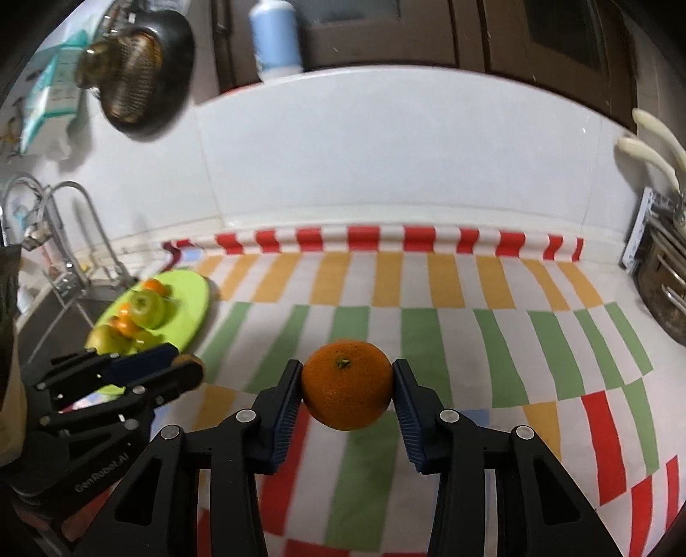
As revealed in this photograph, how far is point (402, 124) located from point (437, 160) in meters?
0.064

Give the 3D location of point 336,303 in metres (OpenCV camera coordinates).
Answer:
(-0.011, 0.009, 0.288)

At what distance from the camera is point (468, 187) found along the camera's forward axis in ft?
0.997

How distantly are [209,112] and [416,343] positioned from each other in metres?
0.397

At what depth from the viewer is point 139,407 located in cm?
9.0

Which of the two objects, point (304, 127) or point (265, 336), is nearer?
point (265, 336)

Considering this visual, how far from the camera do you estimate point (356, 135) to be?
283 mm

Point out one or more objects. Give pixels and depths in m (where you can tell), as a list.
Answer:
- sink faucet [61,238]
- checked cloth [429,343]: 0.235 m

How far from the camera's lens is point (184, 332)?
9.91 inches

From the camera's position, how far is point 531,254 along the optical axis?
31.9cm

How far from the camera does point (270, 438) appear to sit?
0.234ft

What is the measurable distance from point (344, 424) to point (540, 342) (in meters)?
0.227

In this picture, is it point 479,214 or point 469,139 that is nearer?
point 469,139

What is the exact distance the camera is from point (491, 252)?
0.331 metres

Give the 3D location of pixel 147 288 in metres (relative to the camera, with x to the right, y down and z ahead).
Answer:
(-0.271, -0.009, 0.286)

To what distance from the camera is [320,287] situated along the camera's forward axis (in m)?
0.312

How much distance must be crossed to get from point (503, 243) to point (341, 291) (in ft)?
0.772

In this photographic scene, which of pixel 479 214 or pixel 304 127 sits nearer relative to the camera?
pixel 304 127
